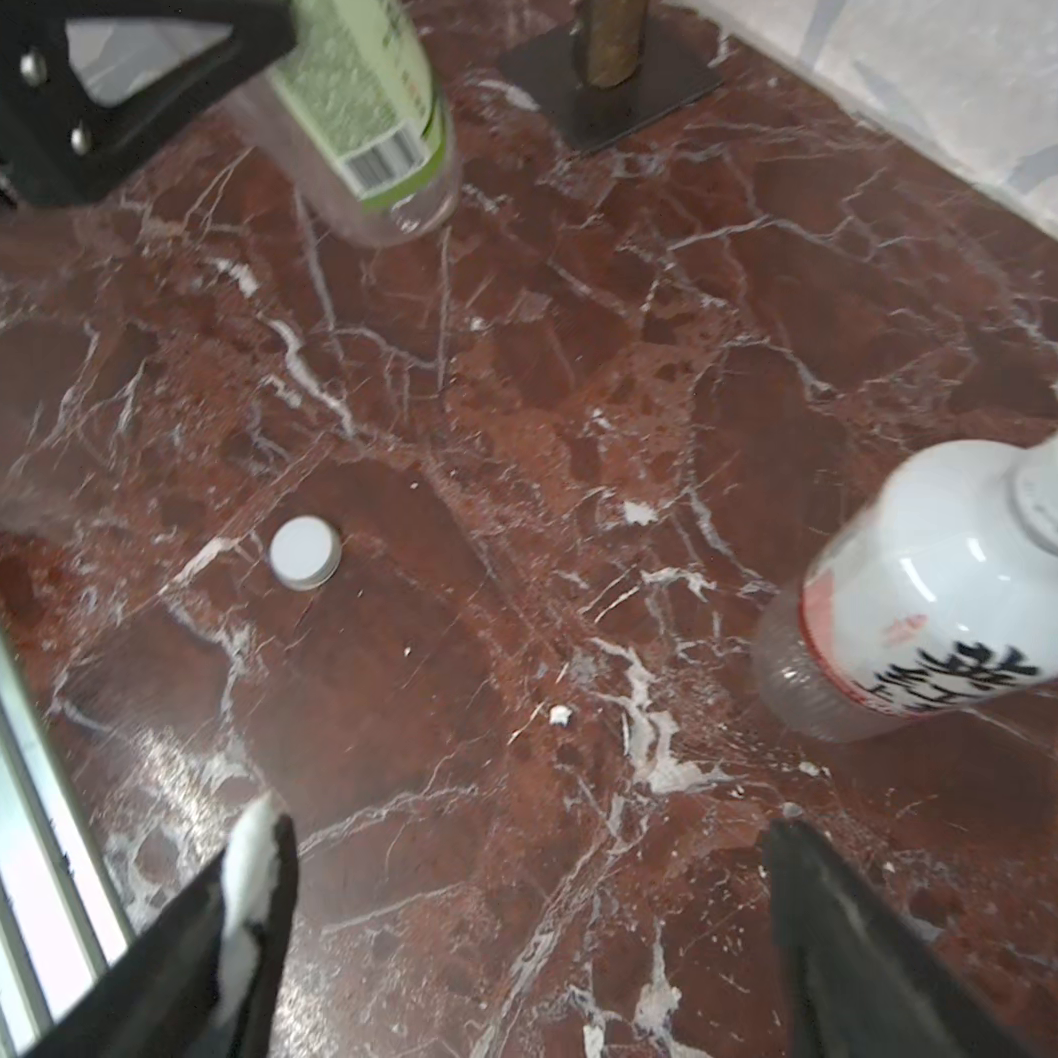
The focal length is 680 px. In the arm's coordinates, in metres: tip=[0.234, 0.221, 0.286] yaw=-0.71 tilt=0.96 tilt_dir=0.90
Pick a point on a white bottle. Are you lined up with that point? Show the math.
White bottle: at (957, 604)
Spot straight below the gripper: (556, 851)
Gap right in the image ≈ 0.123 m
Gap up in the image ≈ 0.061 m
Image right, in the arm's axes = (cos(yaw), sin(yaw)) = (cos(-0.71), sin(-0.71)) = (0.758, -0.652)
Image up, in the arm's axes = (-sin(yaw), cos(yaw)) = (0.652, 0.758)
Move = gap right * image right + gap up * image up = 0.123 * (0.758, -0.652) + 0.061 * (0.652, 0.758) = (0.133, -0.034) m
New position = tip + move = (0.234, 0.221) + (0.133, -0.034) = (0.367, 0.187) m
Length of the move = sqrt(0.133^2 + (-0.034)^2) = 0.137 m
Lined up (within 0.02 m)? 0.137 >= 0.02, so no
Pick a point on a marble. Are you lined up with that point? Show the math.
Marble: at (625, 326)
Spot straight below the gripper: (556, 851)
Gap right in the image ≈ 0.054 m
Gap up in the image ≈ 0.304 m
Image right, in the arm's axes = (cos(yaw), sin(yaw)) = (cos(-0.71), sin(-0.71)) = (0.758, -0.652)
Image up, in the arm's axes = (-sin(yaw), cos(yaw)) = (0.652, 0.758)
Move = gap right * image right + gap up * image up = 0.054 * (0.758, -0.652) + 0.304 * (0.652, 0.758) = (0.239, 0.195) m
New position = tip + move = (0.234, 0.221) + (0.239, 0.195) = (0.473, 0.416) m
Length of the move = sqrt(0.239^2 + 0.195^2) = 0.308 m
Lined up (within 0.02 m)? 0.308 >= 0.02, so no
